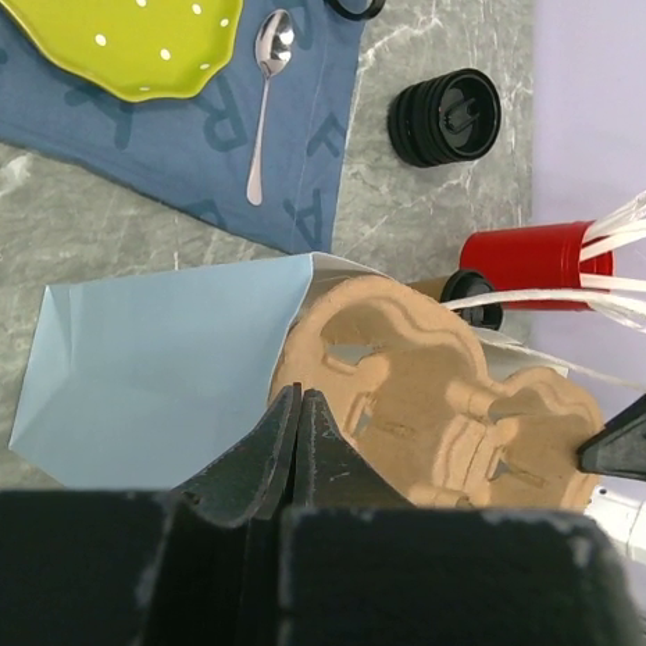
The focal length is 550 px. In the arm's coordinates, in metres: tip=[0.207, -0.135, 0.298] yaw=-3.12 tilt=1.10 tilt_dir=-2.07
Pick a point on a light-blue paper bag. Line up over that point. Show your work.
Light-blue paper bag: at (150, 371)
Where the gripper would land: (12, 357)
Error right in the image: about 0.015 m
Error up in the image: about 0.000 m
Image right, in the arm's axes = (cos(yaw), sin(yaw)) = (cos(-3.12), sin(-3.12)) = (-1.000, -0.022)
Image up, in the arm's axes = (-sin(yaw), cos(yaw)) = (0.022, -1.000)
Move = error right * image right + error up * image up = 0.015 * (-1.000, -0.022) + 0.000 * (0.022, -1.000) = (-0.015, 0.000) m
Target = tip + move = (0.207, -0.135) + (-0.015, 0.000) = (0.192, -0.135) m
Length of the move = sqrt((-0.015)^2 + 0.000^2) = 0.015 m
Lined up already (within 0.02 m)? 0.015 < 0.02, so yes
